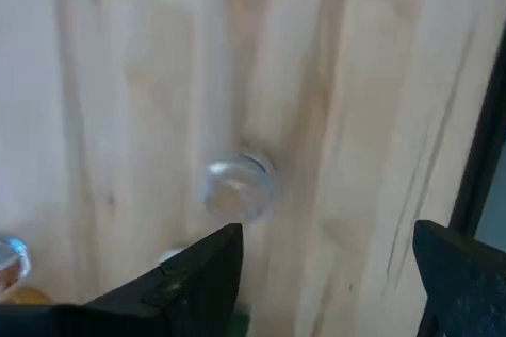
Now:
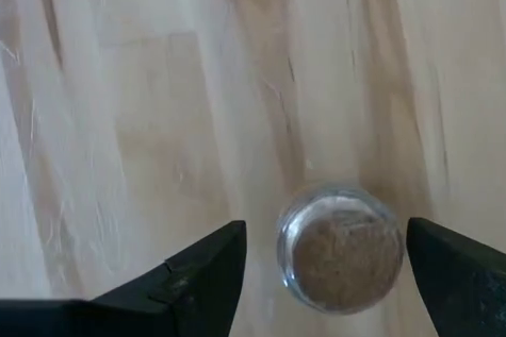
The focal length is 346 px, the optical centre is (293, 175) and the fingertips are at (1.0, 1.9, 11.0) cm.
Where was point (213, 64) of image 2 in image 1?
[203, 38]
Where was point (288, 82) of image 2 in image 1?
[250, 65]
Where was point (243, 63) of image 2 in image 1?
[223, 43]
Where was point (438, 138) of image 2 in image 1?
[337, 133]
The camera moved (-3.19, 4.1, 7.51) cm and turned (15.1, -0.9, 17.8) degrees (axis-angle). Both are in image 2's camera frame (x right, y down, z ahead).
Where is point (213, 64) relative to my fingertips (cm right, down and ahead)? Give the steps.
Match in image 1: (203, 38)
Lens distortion: small
With the camera's turn undone = (203, 38) rotated by (-15.1, 0.9, -17.8) degrees = (192, 165)
Shift in y = 165 − 64 = 101 px
Pixels from centre = 165 − 175 = -10 px
Depth = (focal length × move down − pixels from centre × move ahead) ÷ shift = (346 × 4.1 − (-10) × 7.51) ÷ 101 = (1418.6 − (-75.1)) ÷ 101 = 1493.7 ÷ 101 = 14.8 cm
Right of the camera = (x − centre x) × depth ÷ focal length = (213 − 293) × 14.8 ÷ 346 = -3.4 cm
Down from the camera = (y − centre y) × depth ÷ focal length = (64 − 175) × 14.8 ÷ 346 = -4.7 cm
Offset = (right, down, depth) − fingertips = (-3.4, -4.7, 14.8) − (1.0, 1.9, 11.0) = (-4.4, -6.6, 3.8) cm
Between the fingers? no
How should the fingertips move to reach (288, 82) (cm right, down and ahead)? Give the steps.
Match in image 1: (250, 65)
Lens distortion: small
With the camera's turn undone = (250, 65) rotated by (-15.1, 0.9, -17.8) degrees = (241, 175)
Shift in y = 175 − 82 = 93 px
Pixels from centre = 175 − 175 = 0 px
Depth = (focal length × move down − pixels from centre × move ahead) ÷ shift = (346 × 4.1 − 0 × 7.51) ÷ 93 = (1418.6 − 0) ÷ 93 = 1418.6 ÷ 93 = 15.3 cm
Right of the camera = (x − centre x) × depth ÷ focal length = (288 − 293) × 15.3 ÷ 346 = -0.2 cm
Down from the camera = (y − centre y) × depth ÷ focal length = (82 − 175) × 15.3 ÷ 346 = -4.1 cm
Offset = (right, down, depth) − fingertips = (-0.2, -4.1, 15.3) − (1.0, 1.9, 11.0) = (-1.2, -6.0, 4.3) cm
Between the fingers? no
